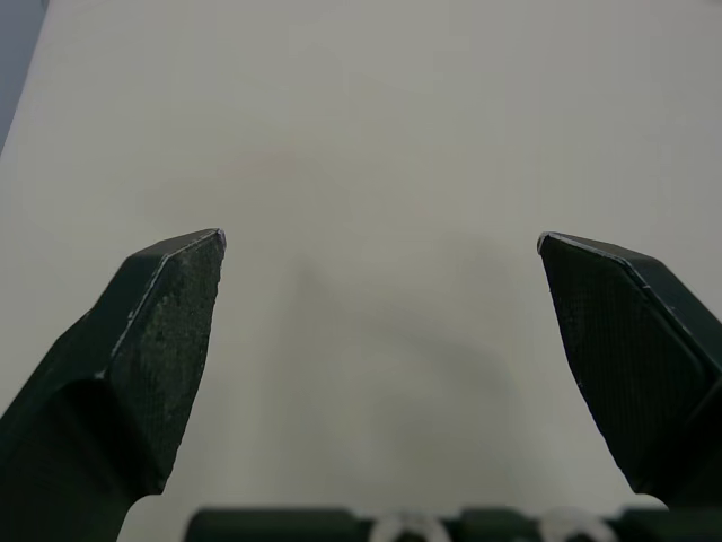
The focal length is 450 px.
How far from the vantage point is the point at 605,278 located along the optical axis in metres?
0.07

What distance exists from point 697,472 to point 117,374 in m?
0.08

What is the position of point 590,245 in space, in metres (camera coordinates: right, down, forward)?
(0.041, -0.005, 0.079)

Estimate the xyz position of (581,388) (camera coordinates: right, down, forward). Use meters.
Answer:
(0.041, 0.022, 0.081)

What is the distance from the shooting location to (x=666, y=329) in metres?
0.06

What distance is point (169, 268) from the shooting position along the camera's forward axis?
0.07 metres

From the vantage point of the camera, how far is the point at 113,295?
2.46 inches

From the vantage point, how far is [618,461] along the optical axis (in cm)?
6.9

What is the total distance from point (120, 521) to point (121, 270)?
0.04 meters

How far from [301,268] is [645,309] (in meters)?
0.08

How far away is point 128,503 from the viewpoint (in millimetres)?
65

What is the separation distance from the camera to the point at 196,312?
80 mm

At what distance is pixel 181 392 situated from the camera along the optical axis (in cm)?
7.3

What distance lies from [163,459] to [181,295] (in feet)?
0.08

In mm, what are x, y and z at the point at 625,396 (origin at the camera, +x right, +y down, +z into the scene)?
(41, 20, 68)

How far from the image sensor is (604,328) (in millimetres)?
74
